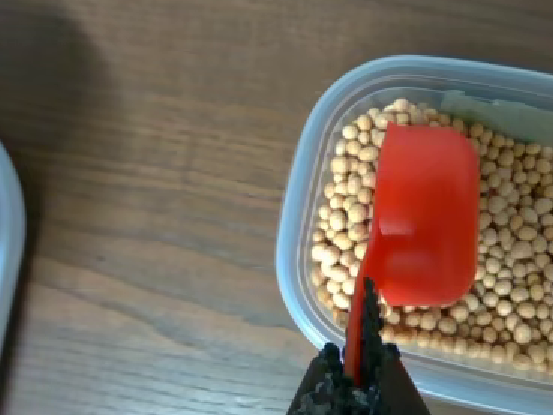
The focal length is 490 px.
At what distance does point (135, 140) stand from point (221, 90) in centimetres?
5.1

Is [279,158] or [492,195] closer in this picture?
[492,195]

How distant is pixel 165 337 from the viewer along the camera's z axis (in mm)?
249

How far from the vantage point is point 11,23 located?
0.284 metres

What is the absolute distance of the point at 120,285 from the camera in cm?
25.6

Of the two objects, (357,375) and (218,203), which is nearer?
(357,375)

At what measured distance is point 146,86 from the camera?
0.877ft

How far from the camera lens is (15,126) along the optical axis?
10.87 inches

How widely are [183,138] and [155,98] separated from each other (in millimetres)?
27

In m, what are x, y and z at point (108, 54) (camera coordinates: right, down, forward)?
(-0.088, -0.081, 0.273)

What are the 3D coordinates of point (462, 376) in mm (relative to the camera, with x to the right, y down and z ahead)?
(65, 59, 162)

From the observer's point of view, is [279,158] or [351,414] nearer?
[351,414]

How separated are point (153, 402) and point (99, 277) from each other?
6.8 centimetres

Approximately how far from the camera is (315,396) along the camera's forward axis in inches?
3.22

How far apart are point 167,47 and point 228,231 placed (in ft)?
0.341

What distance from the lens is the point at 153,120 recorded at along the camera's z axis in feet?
0.867

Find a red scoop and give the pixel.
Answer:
(424, 216)

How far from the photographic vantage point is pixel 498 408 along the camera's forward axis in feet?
0.515
